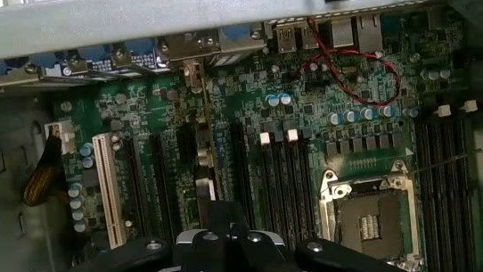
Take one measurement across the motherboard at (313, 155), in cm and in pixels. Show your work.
Actual size ~ 32.1 cm
Edges: (66, 177), (472, 142)
Size in pixels = sqrt((472 - 66)**2 + (177 - 142)**2) = 408 px
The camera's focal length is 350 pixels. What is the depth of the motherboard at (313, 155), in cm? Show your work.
Distance = focal length * actual size / size in pixels = 350 * 32.1 / 408 = 27.5 cm
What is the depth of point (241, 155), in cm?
27.0
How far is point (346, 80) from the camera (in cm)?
27.0
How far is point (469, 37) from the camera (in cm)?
26.7
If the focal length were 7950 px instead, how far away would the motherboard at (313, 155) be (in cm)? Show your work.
Distance = focal length * actual size / size in pixels = 7950 * 32.1 / 408 = 625.5 cm
